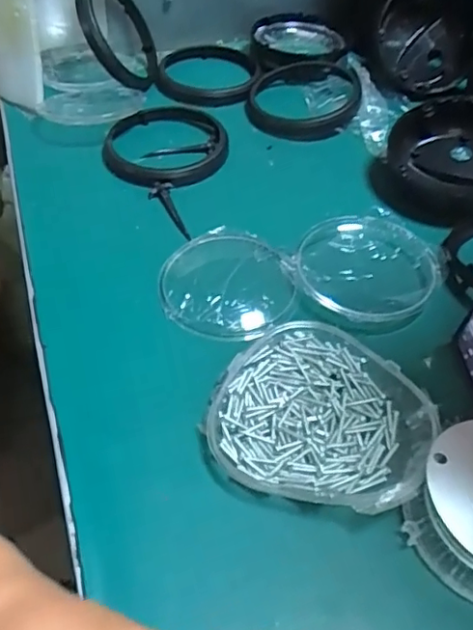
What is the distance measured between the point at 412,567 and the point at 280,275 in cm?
25.2

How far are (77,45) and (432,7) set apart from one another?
1.572 feet

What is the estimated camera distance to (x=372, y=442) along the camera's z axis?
1.325 feet

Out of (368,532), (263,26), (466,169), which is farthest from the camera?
(263,26)

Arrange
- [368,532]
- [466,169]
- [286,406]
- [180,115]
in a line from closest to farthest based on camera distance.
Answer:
[368,532] → [286,406] → [466,169] → [180,115]

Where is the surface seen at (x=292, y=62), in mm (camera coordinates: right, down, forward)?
(75, -336, 751)

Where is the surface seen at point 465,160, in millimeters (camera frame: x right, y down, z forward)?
(247, -166, 617)

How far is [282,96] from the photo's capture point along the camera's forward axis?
0.75 metres

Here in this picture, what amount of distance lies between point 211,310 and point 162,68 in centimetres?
44.1

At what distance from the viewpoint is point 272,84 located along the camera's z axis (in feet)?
2.46

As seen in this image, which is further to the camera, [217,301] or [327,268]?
[327,268]

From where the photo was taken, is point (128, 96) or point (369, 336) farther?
point (128, 96)

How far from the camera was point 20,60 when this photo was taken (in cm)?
69.0

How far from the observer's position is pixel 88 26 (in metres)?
0.66

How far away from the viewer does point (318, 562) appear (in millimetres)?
375

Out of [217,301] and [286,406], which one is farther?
[217,301]

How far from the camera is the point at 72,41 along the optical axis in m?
0.77

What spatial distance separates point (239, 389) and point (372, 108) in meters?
0.43

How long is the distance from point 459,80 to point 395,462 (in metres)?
0.55

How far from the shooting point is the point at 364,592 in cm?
36.4

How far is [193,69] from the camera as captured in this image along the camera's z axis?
2.621 ft

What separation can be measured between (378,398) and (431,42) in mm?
548

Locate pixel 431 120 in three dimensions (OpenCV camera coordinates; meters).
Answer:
(0.211, -0.210, 0.615)
